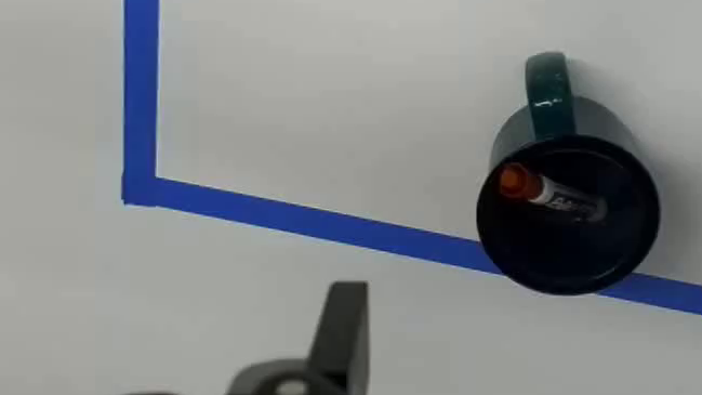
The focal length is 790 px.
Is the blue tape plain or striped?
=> Plain
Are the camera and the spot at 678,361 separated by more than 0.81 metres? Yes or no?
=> No.
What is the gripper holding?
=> Nothing
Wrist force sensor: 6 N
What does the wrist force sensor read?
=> The wrist force sensor reads 6 N.
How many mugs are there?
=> There is one mug.
